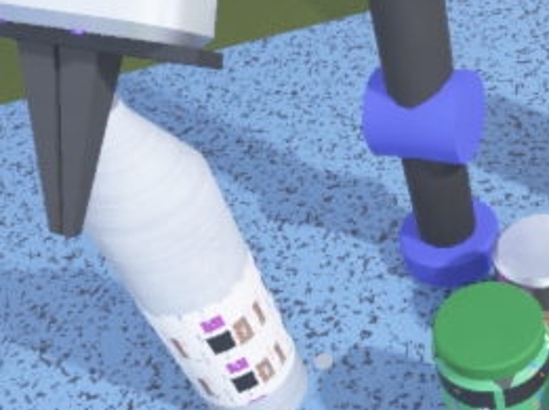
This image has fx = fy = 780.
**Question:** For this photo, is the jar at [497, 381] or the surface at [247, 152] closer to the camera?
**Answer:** The jar at [497, 381]

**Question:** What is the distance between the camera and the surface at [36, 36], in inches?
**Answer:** About 12.3 in

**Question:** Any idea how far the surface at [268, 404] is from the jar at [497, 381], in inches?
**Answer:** About 9.0 in

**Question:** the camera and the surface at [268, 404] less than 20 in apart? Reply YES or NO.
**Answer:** NO

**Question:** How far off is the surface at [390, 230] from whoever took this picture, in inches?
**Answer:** About 30.4 in

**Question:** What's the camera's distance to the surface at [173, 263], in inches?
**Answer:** About 20.4 in

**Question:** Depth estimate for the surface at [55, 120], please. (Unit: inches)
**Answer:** About 12.5 in

